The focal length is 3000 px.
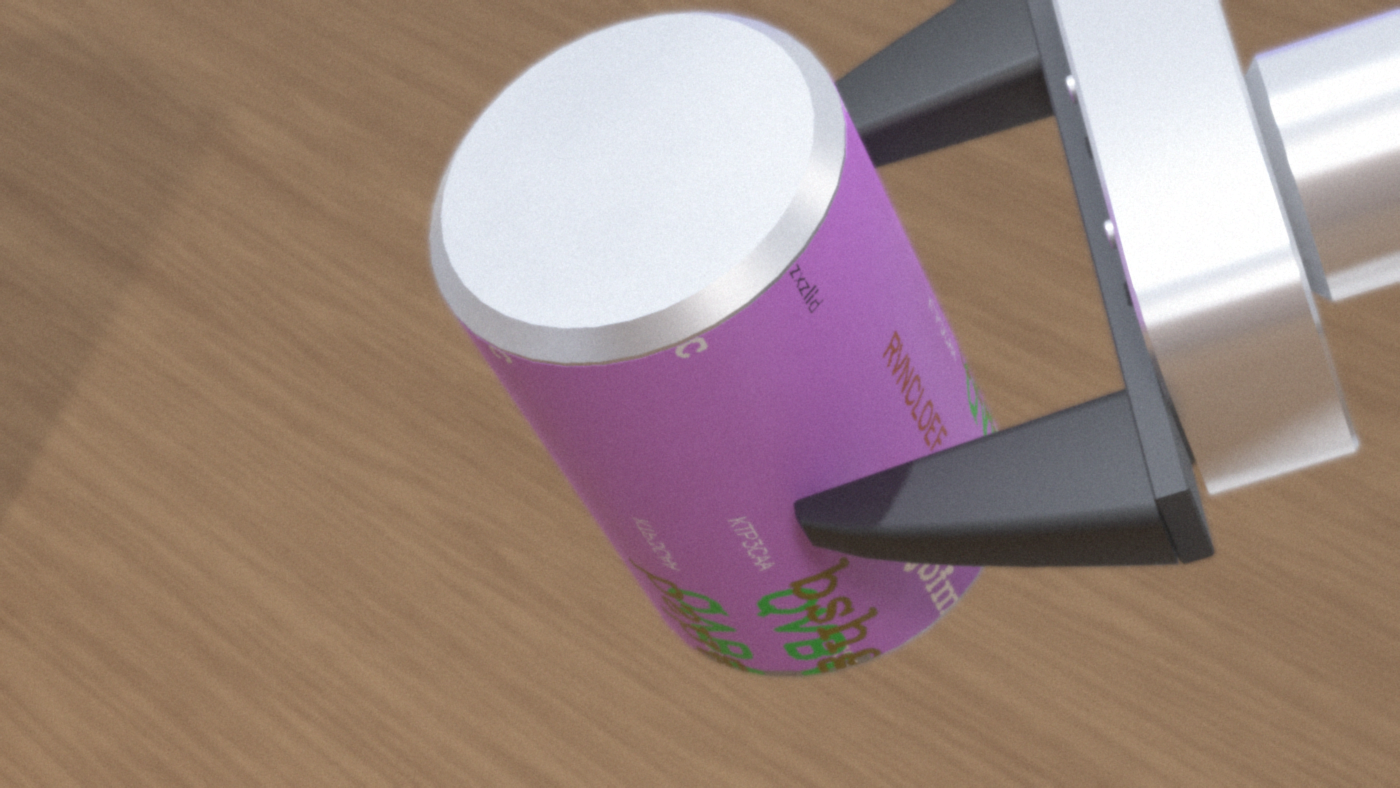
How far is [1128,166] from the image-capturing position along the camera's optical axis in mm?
494

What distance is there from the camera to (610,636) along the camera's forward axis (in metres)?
2.359

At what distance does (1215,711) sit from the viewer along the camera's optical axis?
2.320m

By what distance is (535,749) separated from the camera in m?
2.216

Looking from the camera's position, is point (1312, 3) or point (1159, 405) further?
point (1312, 3)

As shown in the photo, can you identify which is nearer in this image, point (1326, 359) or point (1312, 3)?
point (1326, 359)

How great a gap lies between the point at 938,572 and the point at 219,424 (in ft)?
6.982

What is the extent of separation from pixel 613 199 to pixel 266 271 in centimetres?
243.7

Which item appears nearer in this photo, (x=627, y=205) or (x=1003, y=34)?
(x=627, y=205)

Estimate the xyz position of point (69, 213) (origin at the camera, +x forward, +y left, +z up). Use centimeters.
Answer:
(298.0, 62.7, 17.9)

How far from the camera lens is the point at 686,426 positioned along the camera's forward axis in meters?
0.491

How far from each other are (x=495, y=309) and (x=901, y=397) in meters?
0.074

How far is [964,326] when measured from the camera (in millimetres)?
2885

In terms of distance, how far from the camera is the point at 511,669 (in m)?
2.308

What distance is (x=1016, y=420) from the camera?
2.722 metres

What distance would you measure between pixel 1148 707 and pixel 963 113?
1.820 m

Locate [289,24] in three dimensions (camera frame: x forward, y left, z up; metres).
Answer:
(3.468, 0.475, 0.428)
